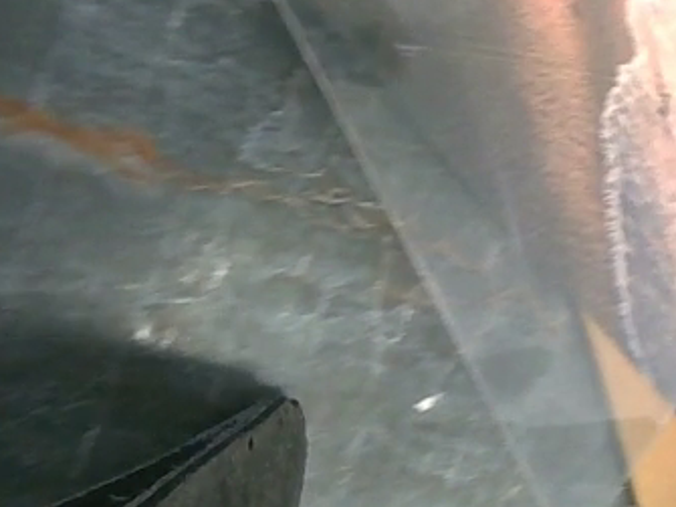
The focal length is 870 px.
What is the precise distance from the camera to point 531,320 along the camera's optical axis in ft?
0.640

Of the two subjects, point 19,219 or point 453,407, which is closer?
point 19,219

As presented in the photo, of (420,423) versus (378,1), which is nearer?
(378,1)

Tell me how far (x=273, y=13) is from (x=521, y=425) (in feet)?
0.397

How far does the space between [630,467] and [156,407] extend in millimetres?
160

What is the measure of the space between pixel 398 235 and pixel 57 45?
66 millimetres

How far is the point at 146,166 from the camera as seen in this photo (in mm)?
125

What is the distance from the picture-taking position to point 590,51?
6.55 inches

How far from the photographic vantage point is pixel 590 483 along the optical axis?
24.3cm

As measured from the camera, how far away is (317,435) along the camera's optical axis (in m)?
0.164

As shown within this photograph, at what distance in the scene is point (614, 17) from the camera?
16.8cm

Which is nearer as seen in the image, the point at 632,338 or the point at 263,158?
the point at 263,158

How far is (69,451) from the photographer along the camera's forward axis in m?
0.134

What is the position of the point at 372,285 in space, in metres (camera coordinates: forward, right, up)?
(0.159, 0.007, -0.006)

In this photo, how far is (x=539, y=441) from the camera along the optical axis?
0.216m

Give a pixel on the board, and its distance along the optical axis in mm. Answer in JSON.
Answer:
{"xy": [670, 481], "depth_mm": 271}

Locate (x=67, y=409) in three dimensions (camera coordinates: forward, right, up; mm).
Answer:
(131, -36, -22)
